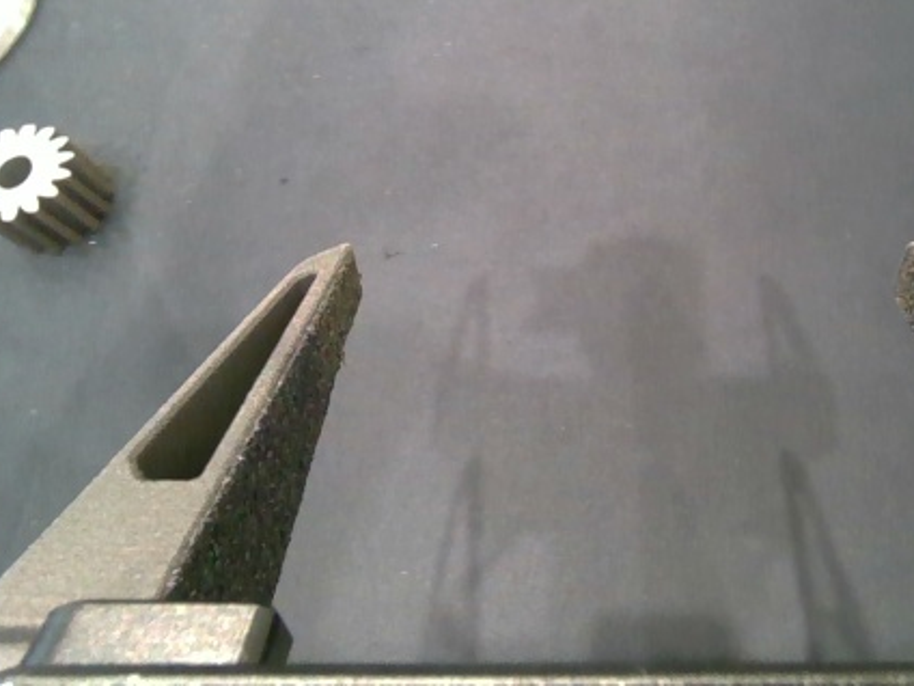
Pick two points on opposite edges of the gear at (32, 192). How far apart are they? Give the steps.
Actual size ≈ 4.2 cm
Endpoints: (8, 235), (64, 136)
Size in the image = sqrt((64 - 8)^2 + (235 - 136)^2) = 114 px
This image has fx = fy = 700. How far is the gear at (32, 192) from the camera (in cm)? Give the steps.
Depth = focal length * actual size / size in the image = 700 * 4.2 / 114 = 25.8 cm
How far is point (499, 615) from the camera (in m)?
0.211
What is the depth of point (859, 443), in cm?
22.6
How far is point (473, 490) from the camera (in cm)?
22.6
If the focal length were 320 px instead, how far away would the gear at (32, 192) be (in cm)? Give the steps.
Depth = focal length * actual size / size in the image = 320 * 4.2 / 114 = 11.8 cm
